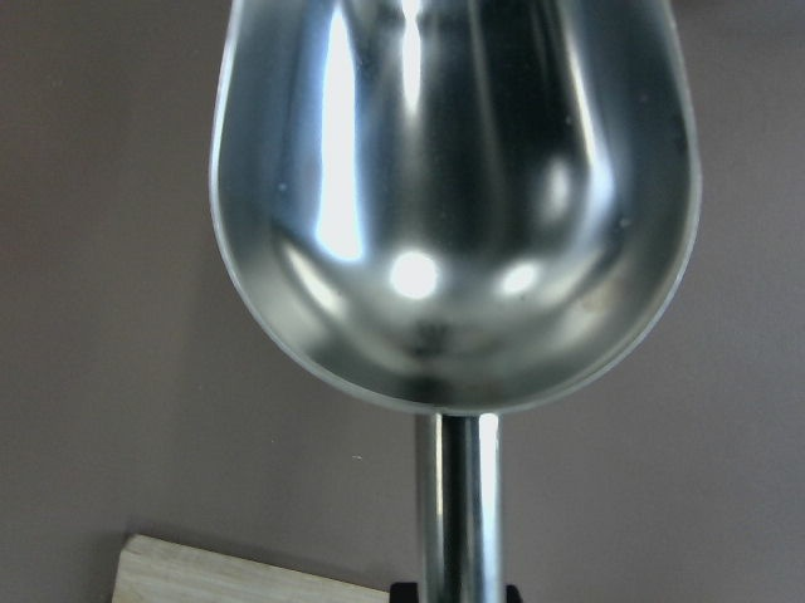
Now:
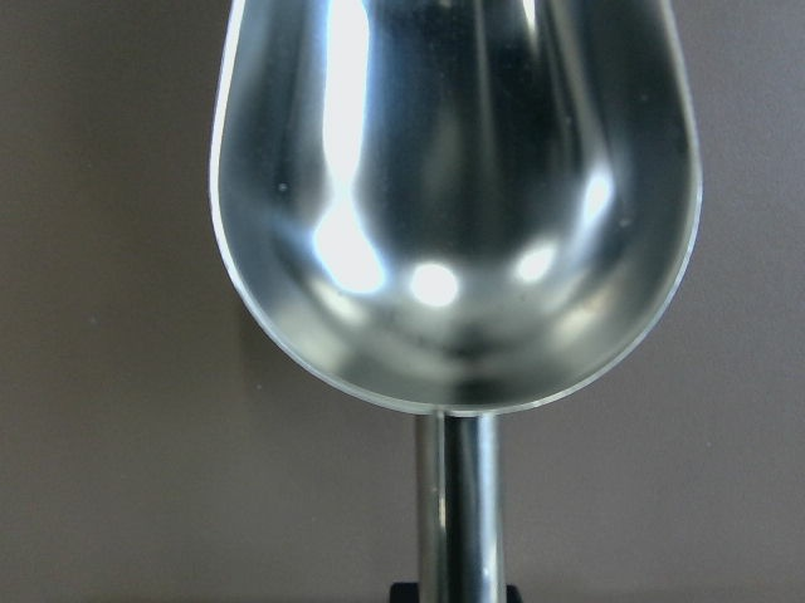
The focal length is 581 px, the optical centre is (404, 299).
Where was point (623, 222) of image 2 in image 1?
moved
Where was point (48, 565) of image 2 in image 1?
[129, 497]
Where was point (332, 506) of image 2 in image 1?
[288, 508]
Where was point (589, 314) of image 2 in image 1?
moved
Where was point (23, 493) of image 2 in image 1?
[129, 458]
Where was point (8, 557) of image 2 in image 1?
[109, 487]
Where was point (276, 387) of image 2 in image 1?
[278, 443]
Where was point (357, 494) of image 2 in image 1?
[302, 505]
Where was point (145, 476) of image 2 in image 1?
[196, 467]
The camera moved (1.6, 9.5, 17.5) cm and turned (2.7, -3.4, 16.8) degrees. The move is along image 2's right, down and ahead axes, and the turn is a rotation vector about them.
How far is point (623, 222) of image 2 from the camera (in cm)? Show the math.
Same point in image 1: it moved, so can't triangulate
Estimated depth ≈ 12.2 cm
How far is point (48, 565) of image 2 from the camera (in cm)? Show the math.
Same point in image 1: (129, 497)
Lens distortion: small
Corrected for the turn = (129, 497) rotated by (-2.7, 3.4, -16.8) degrees = (237, 589)
Disparity in x = 237 - 48 = 189 px
Pixels from centre = 237 - 404 = -167 px
Depth = (focal length · move right - pixels from centre · move ahead) / disparity = (581 · 1.6 - (-167) · 17.5) / 189 = (929.6 - (-2922.5)) / 189 = 3852.1 / 189 = 20.4 cm
